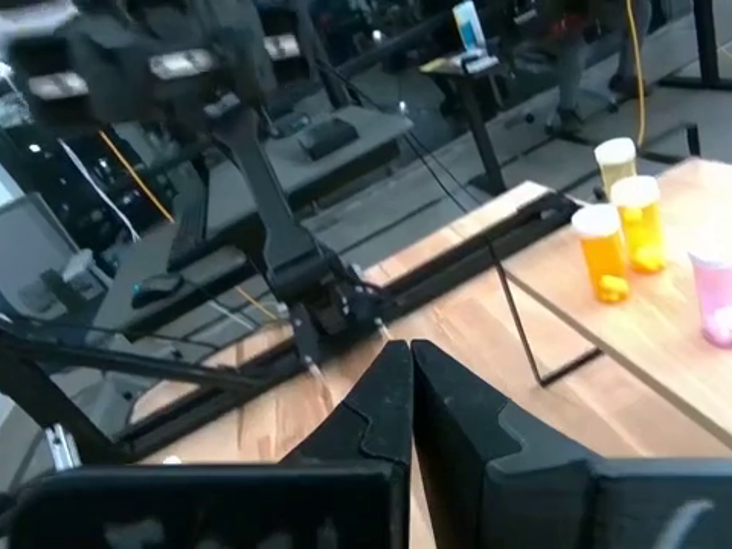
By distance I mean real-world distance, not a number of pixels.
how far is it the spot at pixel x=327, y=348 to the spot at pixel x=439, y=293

approx. 17.4 centimetres

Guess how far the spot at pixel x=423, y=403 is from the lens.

approx. 8.9 centimetres

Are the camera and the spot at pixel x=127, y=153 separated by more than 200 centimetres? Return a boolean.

true

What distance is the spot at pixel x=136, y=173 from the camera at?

approx. 332.8 centimetres

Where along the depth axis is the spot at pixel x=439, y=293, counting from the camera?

approx. 69.4 centimetres

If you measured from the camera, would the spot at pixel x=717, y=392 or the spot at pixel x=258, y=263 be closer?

the spot at pixel x=717, y=392

